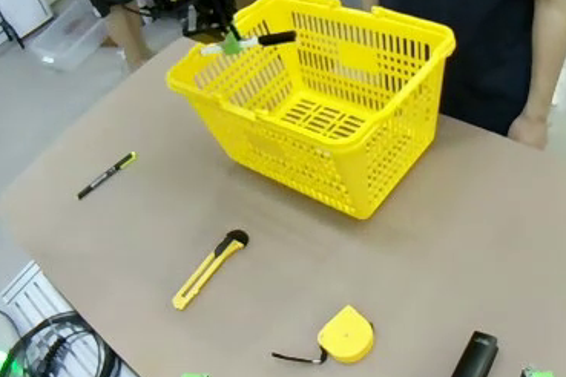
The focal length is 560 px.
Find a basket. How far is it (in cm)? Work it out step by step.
Location: (327, 112)
Edges: (268, 177), (346, 7)
Span in the image = √((346 − 268)² + (177 − 7)²) = 187 px
True span ≈ 28.0 cm
Depth = focal length × true span / span in the image = 560 × 28.0 / 187 = 83.9 cm
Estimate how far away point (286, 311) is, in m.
0.70
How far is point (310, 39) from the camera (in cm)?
87.3
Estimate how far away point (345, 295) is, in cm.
70.3
